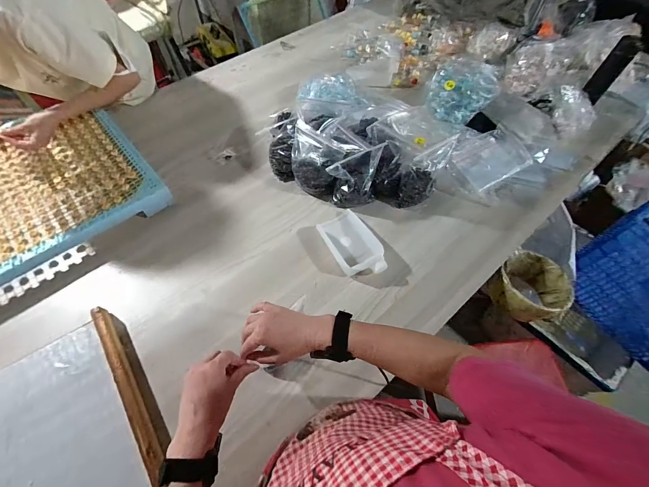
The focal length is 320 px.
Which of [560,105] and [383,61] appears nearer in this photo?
[560,105]

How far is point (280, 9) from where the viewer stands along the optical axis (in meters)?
1.843

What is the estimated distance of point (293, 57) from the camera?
3.938 ft

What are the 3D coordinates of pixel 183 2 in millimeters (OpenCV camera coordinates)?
(-909, -1551, 2036)

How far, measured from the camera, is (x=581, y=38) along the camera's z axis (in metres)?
0.986

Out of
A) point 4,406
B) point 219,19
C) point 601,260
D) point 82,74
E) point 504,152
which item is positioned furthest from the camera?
point 219,19

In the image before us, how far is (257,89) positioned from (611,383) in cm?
164.8

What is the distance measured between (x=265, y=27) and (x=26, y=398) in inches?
79.16

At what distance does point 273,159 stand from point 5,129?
644 mm

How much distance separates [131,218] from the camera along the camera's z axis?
0.828 meters

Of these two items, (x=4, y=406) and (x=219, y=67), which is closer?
(x=4, y=406)

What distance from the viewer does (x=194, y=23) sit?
2153 mm

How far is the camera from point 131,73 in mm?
854

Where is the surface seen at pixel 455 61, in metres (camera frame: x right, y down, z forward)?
(0.390, -0.538, 0.937)

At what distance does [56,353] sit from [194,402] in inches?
18.00

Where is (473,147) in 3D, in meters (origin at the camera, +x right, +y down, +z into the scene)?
(0.434, -0.280, 0.918)

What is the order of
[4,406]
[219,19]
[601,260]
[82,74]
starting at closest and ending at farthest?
1. [4,406]
2. [82,74]
3. [601,260]
4. [219,19]

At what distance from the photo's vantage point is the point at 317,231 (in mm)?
814

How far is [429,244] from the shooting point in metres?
0.797

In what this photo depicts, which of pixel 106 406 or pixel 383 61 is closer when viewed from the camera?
pixel 106 406

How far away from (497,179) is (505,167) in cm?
4.8

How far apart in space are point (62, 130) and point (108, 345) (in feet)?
2.347

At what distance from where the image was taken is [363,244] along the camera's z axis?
0.778 meters
